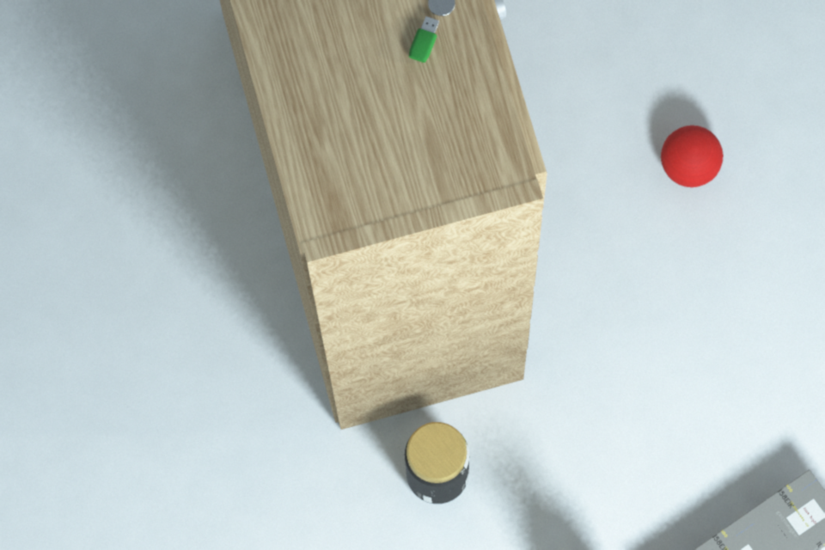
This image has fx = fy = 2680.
**Which is closer to the camera if you compare the ball and the USB stick?
1. the ball
2. the USB stick**
2. the USB stick

**Ignore everything else; how wide is the ball?
1. 0.04 m
2. 0.03 m
3. 0.07 m**
3. 0.07 m

**From this vantage point, how far off is the jar?
1. 0.83 m
2. 2.69 m
3. 1.82 m
4. 1.23 m**
2. 2.69 m

**From the jar at x=436, y=462, how far is the USB stick at x=424, y=40?
1. 0.20 m
2. 0.35 m
3. 1.04 m
4. 0.60 m**
4. 0.60 m

**What's the actual width across the jar?
1. 0.06 m
2. 0.10 m**
1. 0.06 m

